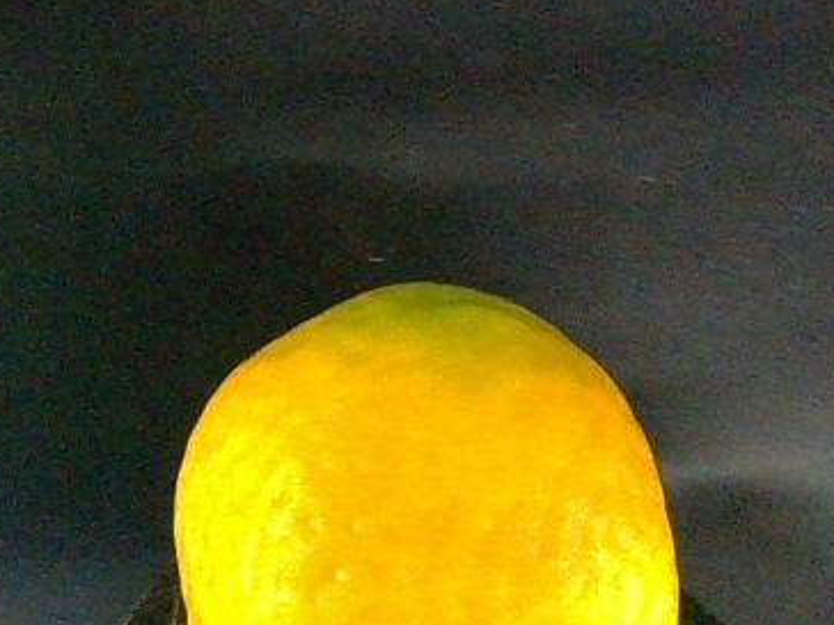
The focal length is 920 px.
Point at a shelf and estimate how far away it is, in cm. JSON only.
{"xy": [287, 106], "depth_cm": 13.7}
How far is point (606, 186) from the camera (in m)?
0.142
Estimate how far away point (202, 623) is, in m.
0.080
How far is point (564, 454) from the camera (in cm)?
7.9
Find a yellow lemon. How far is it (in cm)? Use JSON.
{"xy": [425, 605], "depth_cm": 7.4}
